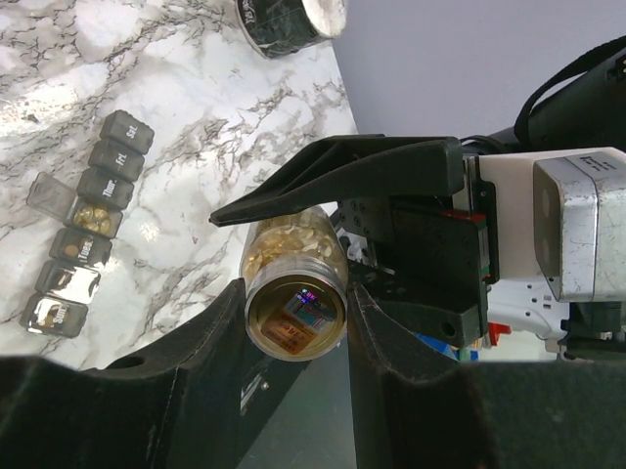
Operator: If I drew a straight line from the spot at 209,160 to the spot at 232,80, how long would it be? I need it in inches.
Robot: approx. 4.4 inches
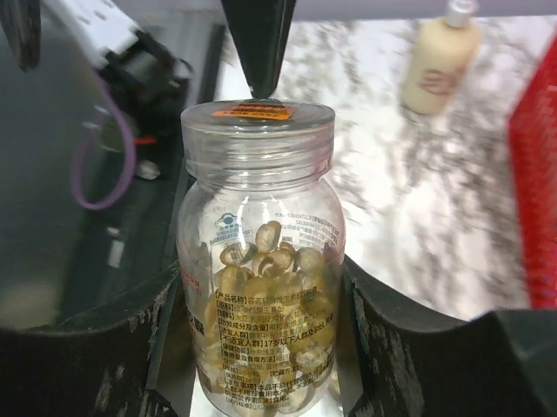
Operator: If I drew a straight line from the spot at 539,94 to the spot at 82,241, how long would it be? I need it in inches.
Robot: approx. 24.1 inches
